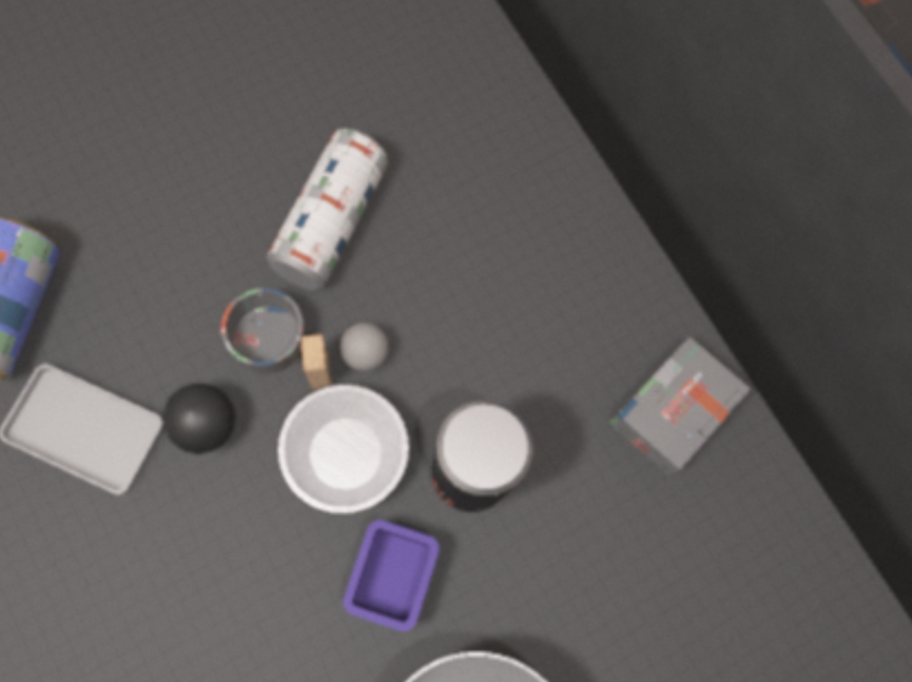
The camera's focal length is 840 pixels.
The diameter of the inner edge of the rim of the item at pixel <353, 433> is 9cm.
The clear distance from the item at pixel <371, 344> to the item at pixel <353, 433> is 2cm.
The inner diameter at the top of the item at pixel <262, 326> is 6cm.
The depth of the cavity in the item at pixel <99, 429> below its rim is 1cm.
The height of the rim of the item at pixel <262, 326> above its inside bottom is 3cm.
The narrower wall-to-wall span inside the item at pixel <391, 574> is 4cm.
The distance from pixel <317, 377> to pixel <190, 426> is 11cm.
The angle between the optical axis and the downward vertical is 18 degrees.
